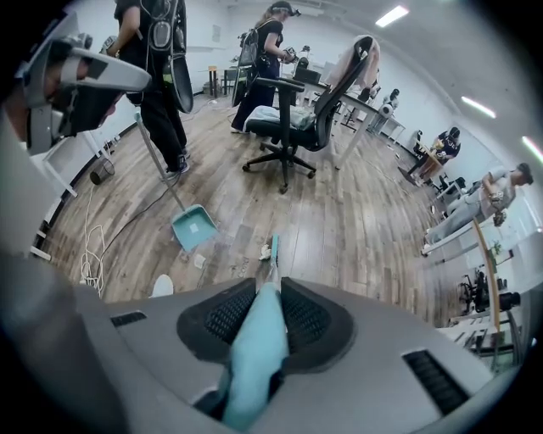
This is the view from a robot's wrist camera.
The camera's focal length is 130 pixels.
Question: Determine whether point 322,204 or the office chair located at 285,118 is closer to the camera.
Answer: office chair located at 285,118

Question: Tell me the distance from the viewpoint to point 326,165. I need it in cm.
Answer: 134.8

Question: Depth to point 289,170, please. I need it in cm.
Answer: 119.2

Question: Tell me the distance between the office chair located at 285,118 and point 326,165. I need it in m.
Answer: 0.935

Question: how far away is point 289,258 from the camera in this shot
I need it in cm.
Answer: 77.0

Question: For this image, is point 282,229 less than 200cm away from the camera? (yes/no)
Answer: yes

